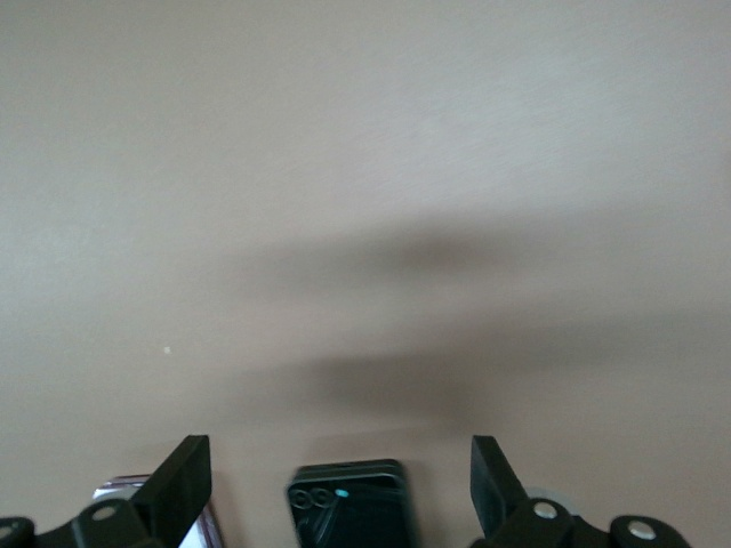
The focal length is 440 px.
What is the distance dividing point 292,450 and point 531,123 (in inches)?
8.94

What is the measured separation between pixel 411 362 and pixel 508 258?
7.7 cm

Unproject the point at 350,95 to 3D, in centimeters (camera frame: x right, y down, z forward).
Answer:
(-1.0, -9.3, 22.4)

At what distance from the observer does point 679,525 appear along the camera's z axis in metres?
0.235

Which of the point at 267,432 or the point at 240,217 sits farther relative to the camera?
the point at 267,432

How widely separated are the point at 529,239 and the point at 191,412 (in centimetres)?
22.7

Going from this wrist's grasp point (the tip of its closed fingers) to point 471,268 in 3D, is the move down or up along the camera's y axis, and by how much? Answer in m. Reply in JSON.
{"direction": "up", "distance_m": 0.068}

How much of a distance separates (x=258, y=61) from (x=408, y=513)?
261 mm

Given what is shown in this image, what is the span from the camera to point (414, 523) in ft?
0.851

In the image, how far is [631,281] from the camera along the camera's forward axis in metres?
0.217

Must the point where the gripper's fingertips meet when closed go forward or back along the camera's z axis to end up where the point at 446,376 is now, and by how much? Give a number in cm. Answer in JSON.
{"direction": "forward", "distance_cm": 8.0}

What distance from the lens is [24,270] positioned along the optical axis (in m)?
0.281

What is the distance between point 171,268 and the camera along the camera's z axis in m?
0.262

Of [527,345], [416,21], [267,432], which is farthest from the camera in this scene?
[267,432]

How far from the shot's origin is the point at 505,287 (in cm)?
22.9

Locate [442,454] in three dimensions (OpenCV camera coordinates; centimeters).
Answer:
(4.2, 10.1, 25.4)

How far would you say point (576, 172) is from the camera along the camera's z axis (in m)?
0.212

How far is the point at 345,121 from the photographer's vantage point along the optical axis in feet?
0.744

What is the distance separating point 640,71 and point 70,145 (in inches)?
11.99

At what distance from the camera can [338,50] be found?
221 millimetres

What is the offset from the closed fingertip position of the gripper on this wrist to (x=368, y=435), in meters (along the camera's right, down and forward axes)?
(0.010, 0.030, 0.096)

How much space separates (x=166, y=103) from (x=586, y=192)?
0.226m

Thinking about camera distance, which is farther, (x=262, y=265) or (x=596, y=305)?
(x=262, y=265)

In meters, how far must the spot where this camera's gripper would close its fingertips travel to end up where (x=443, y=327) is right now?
0.097

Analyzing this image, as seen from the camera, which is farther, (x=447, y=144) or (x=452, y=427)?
(x=452, y=427)

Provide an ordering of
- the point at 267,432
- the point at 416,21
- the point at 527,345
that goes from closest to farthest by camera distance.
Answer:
the point at 416,21, the point at 527,345, the point at 267,432

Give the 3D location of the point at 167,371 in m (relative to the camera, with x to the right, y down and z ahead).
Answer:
(-0.127, 0.058, 0.277)
